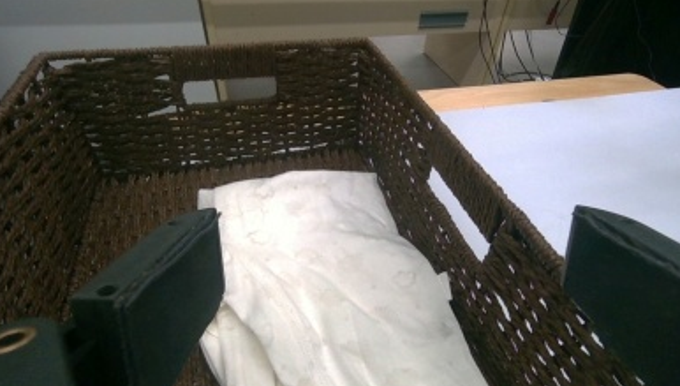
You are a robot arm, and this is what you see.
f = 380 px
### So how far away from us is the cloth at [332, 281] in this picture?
From the viewpoint of this photo, the cloth at [332, 281] is 10.4 inches away.

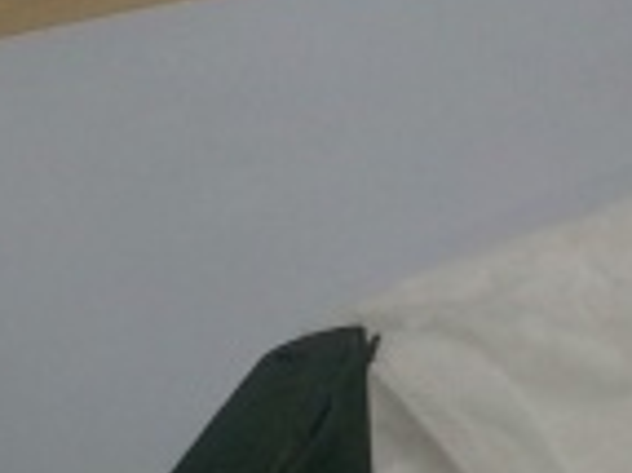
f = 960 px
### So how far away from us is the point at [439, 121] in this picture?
From the viewpoint of this photo, the point at [439, 121] is 11.4 inches away.

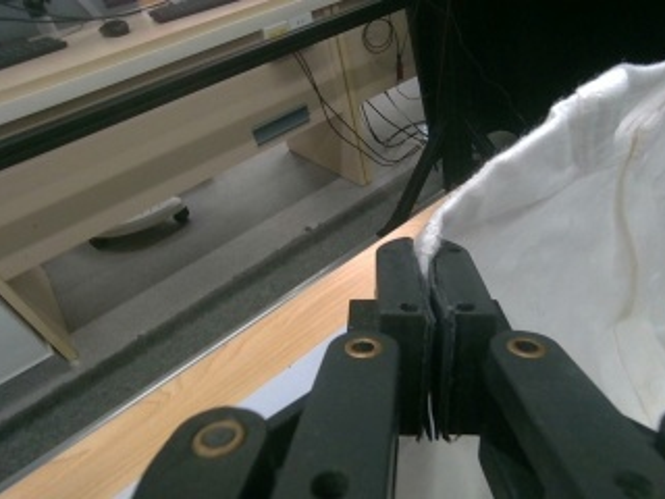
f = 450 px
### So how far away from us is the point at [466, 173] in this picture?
From the viewpoint of this photo, the point at [466, 173] is 61.4 inches away.

